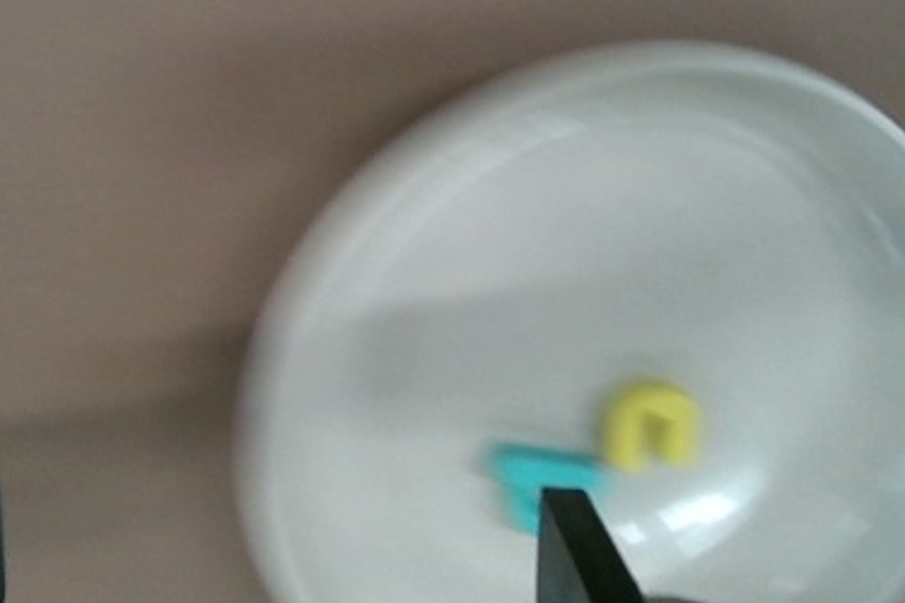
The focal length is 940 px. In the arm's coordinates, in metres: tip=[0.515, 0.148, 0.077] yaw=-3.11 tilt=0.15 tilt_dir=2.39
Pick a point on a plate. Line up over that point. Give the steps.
Plate: at (358, 309)
Going straight down, the gripper lands at: (262, 350)
Gap right in the image ~ 0.024 m
Gap up in the image ~ 0.009 m
Image right, in the arm's axes = (cos(yaw), sin(yaw)) = (cos(-3.11), sin(-3.11)) = (-1.000, -0.032)
Image up, in the arm's axes = (-sin(yaw), cos(yaw)) = (0.032, -1.000)
Move = gap right * image right + gap up * image up = 0.024 * (-1.000, -0.032) + 0.009 * (0.032, -1.000) = (-0.024, -0.010) m
Target = tip + move = (0.515, 0.148) + (-0.024, -0.010) = (0.491, 0.138) m
Distance to move = sqrt((-0.024)**2 + (-0.010)**2) = 0.026 m
Lined up before the move (within 0.02 m)? 0.026 >= 0.02, so no
